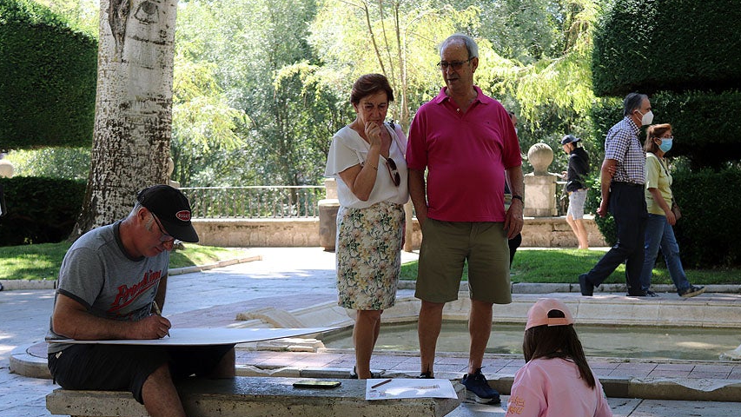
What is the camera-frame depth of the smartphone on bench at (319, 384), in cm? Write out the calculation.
Edge pixels: (292, 384), (341, 384)
Physical size across the line of sight ~ 22.2 cm
Size in pixels = 341 - 292 = 49 px
Focal length ~ 970 px
Depth = focal length * physical size / size in pixels = 970 * 22.2 / 49 = 439.5 cm
